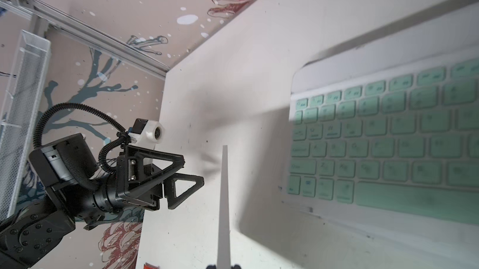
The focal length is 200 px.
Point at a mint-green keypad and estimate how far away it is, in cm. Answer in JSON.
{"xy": [425, 173], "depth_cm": 14.2}
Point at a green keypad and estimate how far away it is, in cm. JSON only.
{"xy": [345, 185], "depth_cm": 18.0}
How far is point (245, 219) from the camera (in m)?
0.314
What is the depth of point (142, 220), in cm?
74.8
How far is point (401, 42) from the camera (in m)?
0.164
